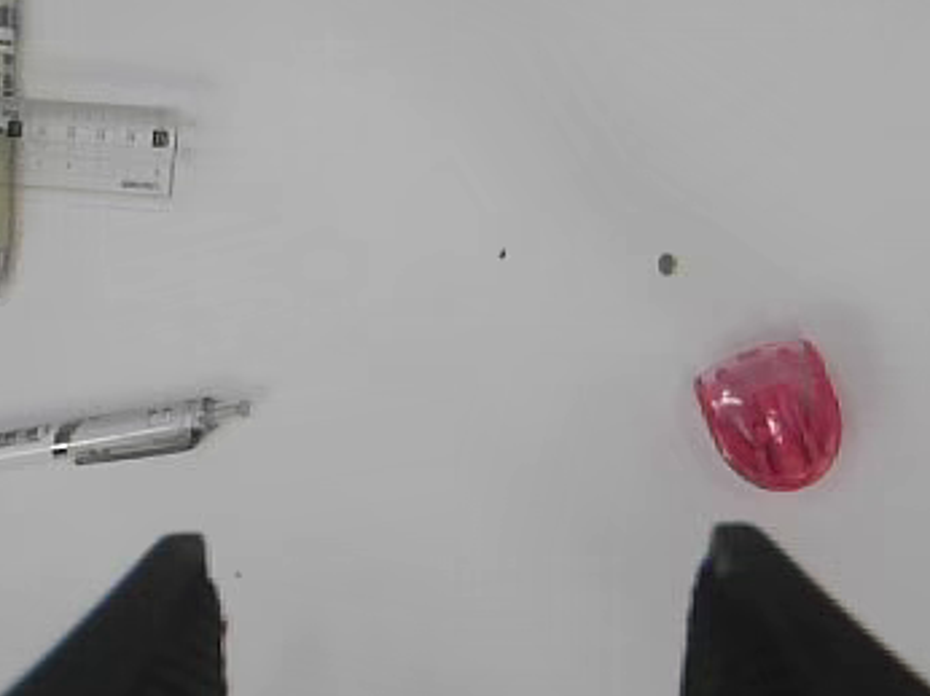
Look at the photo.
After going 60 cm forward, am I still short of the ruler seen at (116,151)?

Nope

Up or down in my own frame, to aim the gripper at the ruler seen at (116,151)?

Down

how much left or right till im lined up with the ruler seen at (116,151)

Left: 10.1 cm

